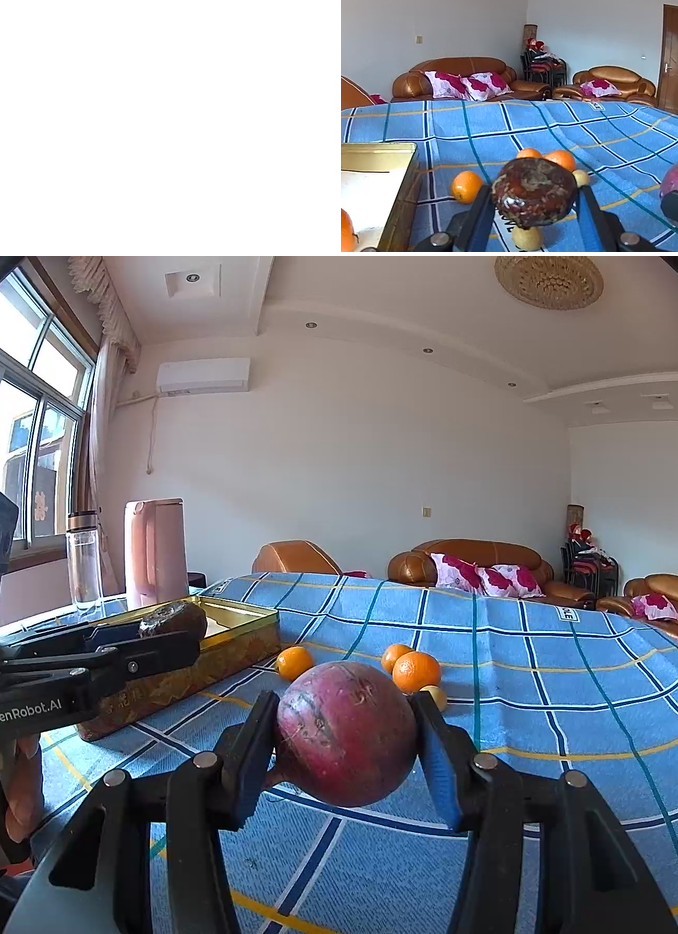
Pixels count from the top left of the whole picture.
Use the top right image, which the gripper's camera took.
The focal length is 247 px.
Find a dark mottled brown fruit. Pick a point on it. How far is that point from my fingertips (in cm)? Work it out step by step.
Where the fingertips would meet: at (534, 194), depth ≈ 13.1 cm
Dark mottled brown fruit: at (534, 193), depth ≈ 10.3 cm
Ahead = object depth - fingertip depth = 10.3 - 13.1 = -2.8 cm
Right of the fingertips ≈ 0.0 cm
Down from the fingertips ≈ -0.8 cm
Straight-line distance = √(ahead² + right² + down²) = √((-2.8)² + 0.0² + (-0.8)²) = 2.9 cm
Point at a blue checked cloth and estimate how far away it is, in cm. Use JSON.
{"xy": [622, 137], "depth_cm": 49.8}
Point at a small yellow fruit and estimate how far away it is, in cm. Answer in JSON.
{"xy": [526, 238], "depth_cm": 20.1}
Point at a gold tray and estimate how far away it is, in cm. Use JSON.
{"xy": [352, 150], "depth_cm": 28.3}
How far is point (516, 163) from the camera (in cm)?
11.7
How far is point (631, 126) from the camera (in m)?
0.536
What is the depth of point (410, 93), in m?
2.318
